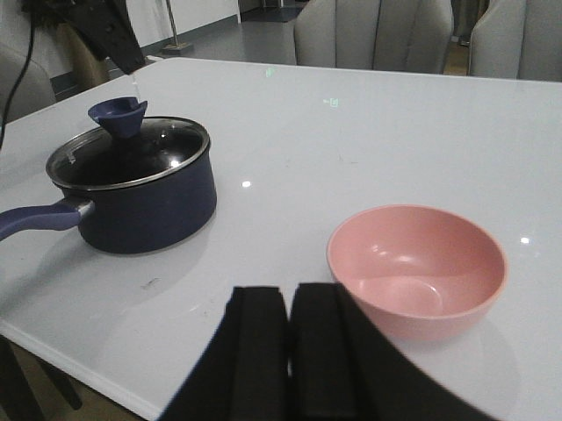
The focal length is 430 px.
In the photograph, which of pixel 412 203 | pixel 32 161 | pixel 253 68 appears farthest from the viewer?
pixel 253 68

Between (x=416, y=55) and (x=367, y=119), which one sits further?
(x=416, y=55)

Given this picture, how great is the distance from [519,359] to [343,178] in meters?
0.301

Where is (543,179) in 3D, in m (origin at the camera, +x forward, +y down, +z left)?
(0.537, -0.026, -0.326)

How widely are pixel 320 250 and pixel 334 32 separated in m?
1.133

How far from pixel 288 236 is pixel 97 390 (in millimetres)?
230

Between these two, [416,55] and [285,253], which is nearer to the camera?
[285,253]

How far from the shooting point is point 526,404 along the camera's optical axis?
0.963ft

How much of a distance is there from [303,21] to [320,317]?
1.405 m

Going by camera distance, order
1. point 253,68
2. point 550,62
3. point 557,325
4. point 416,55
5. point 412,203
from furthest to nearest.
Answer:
point 416,55
point 550,62
point 253,68
point 412,203
point 557,325

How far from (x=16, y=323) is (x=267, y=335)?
39.6 cm

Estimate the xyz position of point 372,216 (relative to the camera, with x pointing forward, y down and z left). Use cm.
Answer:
(38.9, 1.4, -8.5)

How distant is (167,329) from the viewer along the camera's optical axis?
14.74 inches

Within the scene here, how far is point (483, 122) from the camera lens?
693 millimetres

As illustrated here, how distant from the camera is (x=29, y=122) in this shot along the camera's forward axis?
0.827 m

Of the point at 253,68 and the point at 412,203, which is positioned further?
the point at 253,68

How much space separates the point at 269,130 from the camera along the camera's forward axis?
72.1 centimetres

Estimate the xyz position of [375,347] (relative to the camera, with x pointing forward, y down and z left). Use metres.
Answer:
(0.081, 0.028, -0.018)

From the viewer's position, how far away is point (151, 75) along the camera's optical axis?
103.9 cm

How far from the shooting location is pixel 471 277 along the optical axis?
1.174 feet

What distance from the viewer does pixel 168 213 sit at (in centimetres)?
44.5

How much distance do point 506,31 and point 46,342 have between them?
1.212 metres

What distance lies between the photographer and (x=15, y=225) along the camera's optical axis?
1.184 feet
